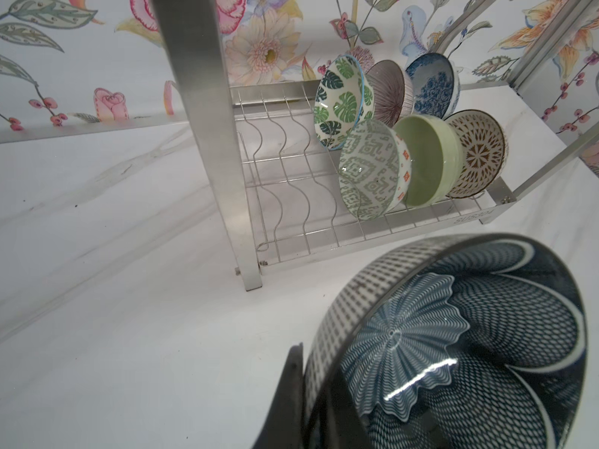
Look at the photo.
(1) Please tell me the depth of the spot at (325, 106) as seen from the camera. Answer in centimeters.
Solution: 41.9 centimeters
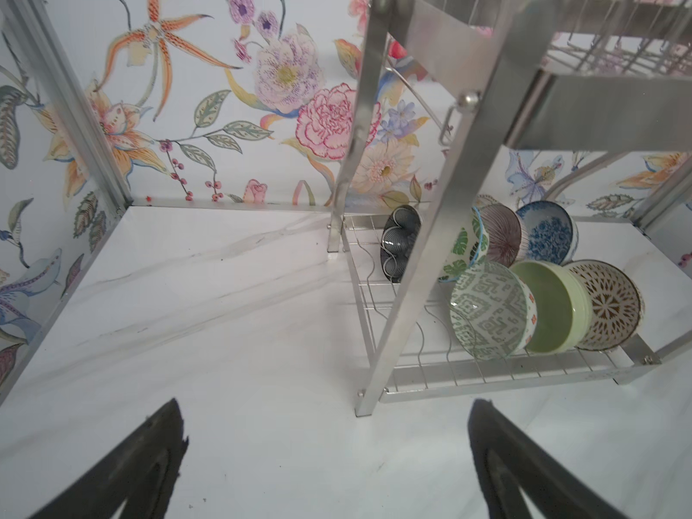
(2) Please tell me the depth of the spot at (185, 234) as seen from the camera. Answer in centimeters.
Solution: 52.4 centimeters
